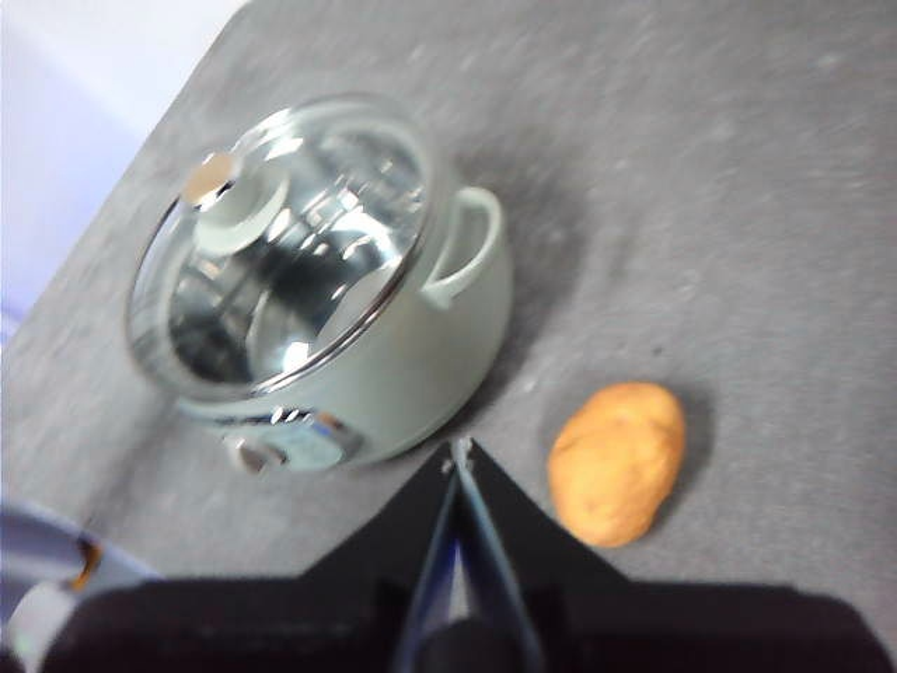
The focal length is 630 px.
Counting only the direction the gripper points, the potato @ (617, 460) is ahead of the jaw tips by 16 centimetres.
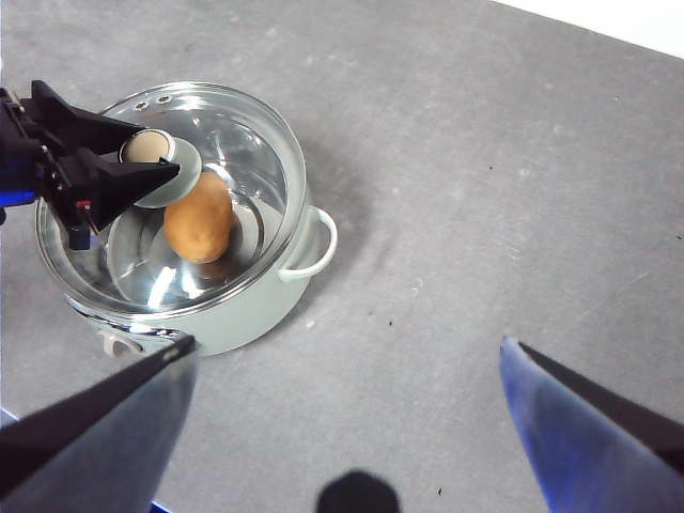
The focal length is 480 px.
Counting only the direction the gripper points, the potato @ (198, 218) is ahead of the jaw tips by 32 centimetres.
